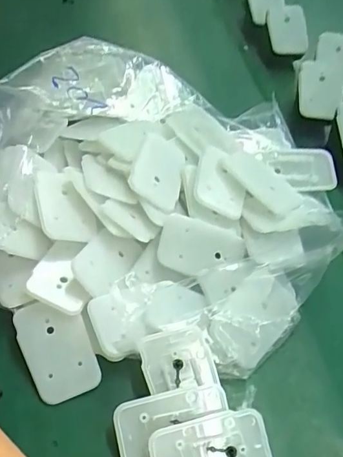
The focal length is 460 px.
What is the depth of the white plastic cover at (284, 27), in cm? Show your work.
Opposite edges: (287, 4), (287, 56)
True size ≈ 5.9 cm
Apparent size = 56 − 4 = 52 px
Distance = focal length × true size / apparent size = 460 × 5.9 / 52 = 52.2 cm
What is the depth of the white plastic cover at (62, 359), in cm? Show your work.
Opposite edges: (35, 302), (74, 397)
True size ≈ 6.9 cm
Apparent size = √((74 − 35)² + (397 − 302)²) = 103 px
Distance = focal length × true size / apparent size = 460 × 6.9 / 103 = 30.8 cm
